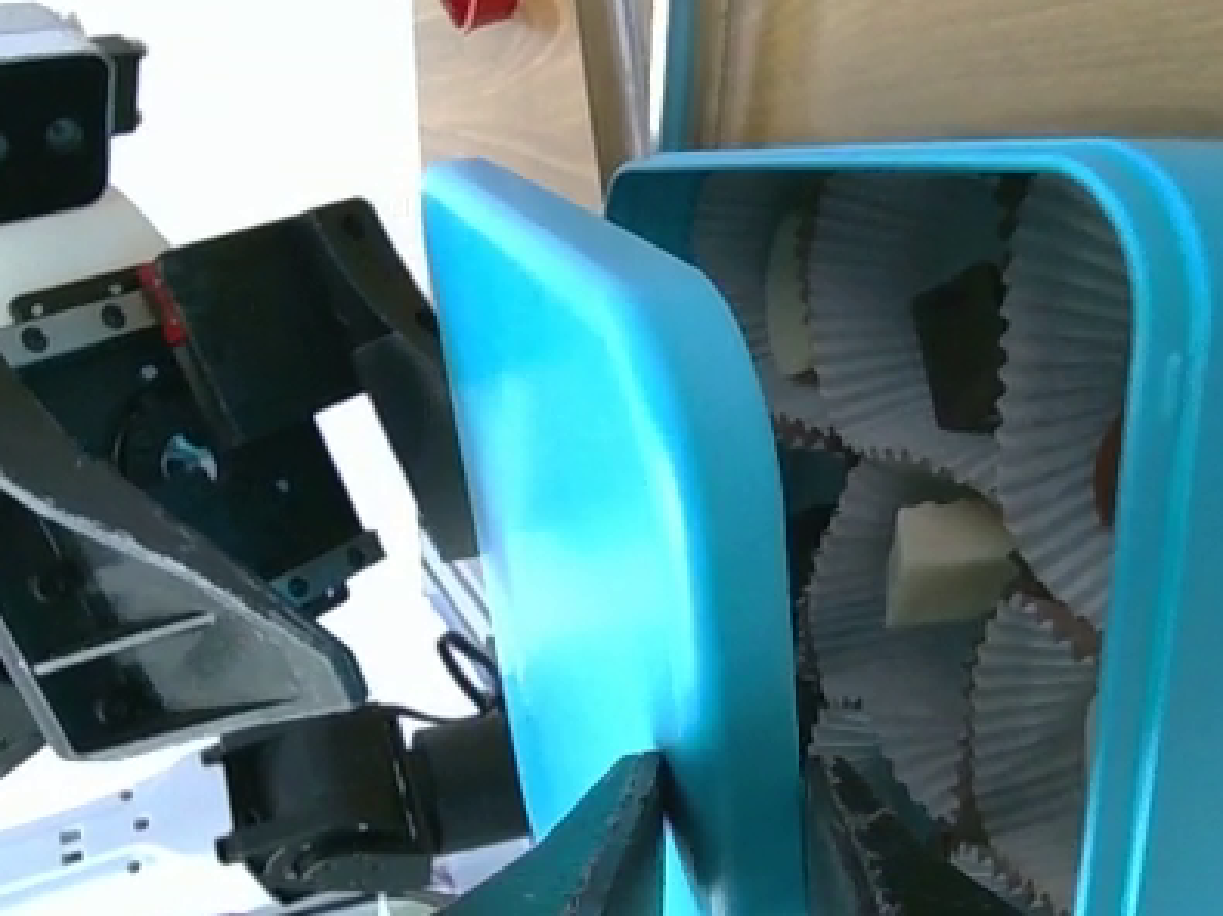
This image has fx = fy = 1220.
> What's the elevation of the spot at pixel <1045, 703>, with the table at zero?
2.5 cm
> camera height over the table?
15.7 cm
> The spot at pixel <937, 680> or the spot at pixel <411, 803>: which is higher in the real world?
The spot at pixel <411, 803>
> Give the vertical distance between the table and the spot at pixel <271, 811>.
15.6 cm
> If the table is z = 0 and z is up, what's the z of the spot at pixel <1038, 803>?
2.5 cm
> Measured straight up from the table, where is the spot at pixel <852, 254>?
2.8 cm
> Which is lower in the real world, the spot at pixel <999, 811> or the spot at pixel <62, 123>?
The spot at pixel <999, 811>
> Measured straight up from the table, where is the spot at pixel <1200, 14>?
0.0 cm
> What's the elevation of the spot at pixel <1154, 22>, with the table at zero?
0.0 cm
